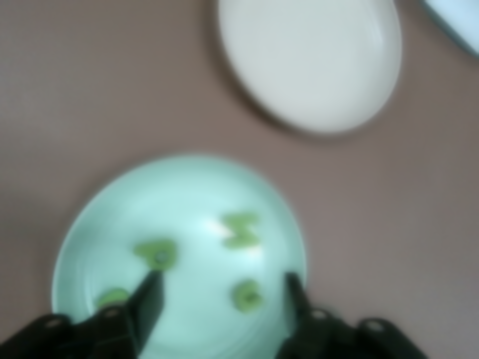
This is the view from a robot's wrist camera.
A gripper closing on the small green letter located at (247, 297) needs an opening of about 2.3 cm.
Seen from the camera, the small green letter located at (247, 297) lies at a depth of 25.8 cm.
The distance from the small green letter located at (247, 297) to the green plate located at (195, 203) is 9.6 cm.
